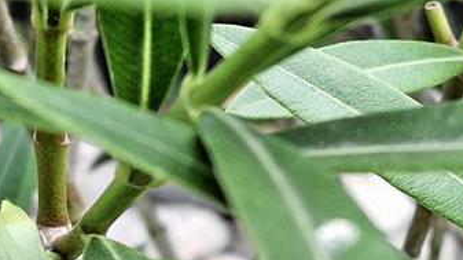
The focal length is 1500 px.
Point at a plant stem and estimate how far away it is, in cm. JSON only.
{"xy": [51, 141], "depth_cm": 26.3}
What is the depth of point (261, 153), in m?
0.207
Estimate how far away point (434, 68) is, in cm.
32.3
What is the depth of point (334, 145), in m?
0.218
